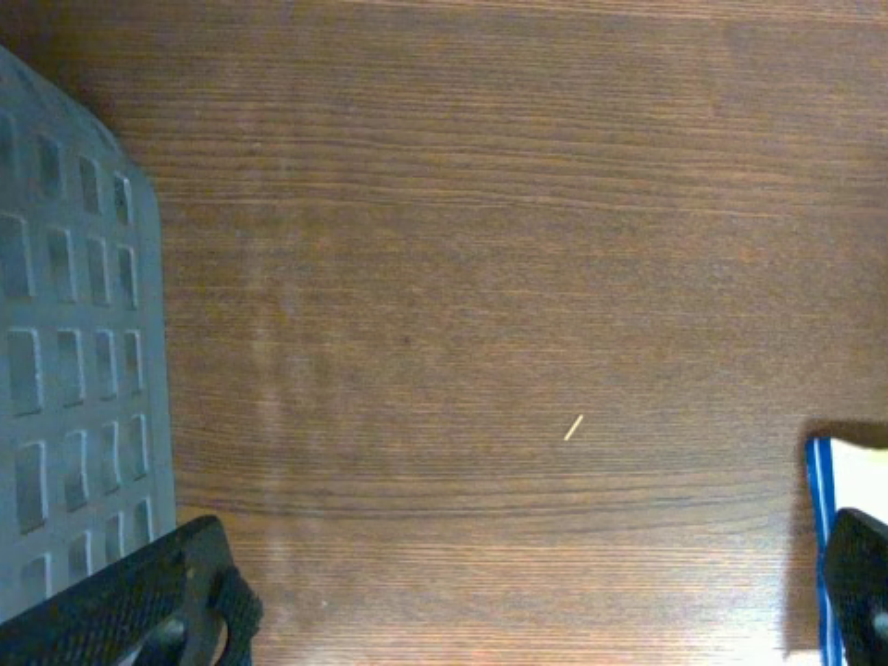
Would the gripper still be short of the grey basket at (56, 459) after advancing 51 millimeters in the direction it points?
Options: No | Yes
Yes
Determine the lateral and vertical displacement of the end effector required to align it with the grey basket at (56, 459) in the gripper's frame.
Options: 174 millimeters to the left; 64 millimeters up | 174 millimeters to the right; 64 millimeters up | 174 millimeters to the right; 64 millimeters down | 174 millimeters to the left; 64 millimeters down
174 millimeters to the left; 64 millimeters down
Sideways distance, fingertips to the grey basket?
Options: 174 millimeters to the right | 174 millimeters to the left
174 millimeters to the left
